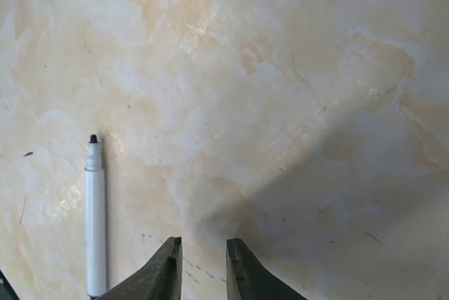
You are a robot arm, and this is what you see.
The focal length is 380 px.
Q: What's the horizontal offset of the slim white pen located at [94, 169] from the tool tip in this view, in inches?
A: It's 2.1 in to the left.
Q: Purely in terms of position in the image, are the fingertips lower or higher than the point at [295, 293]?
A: The fingertips are higher in the image.
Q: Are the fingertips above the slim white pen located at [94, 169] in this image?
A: No.
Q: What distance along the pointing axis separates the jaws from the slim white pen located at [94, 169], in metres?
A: Roughly 0.041 m.
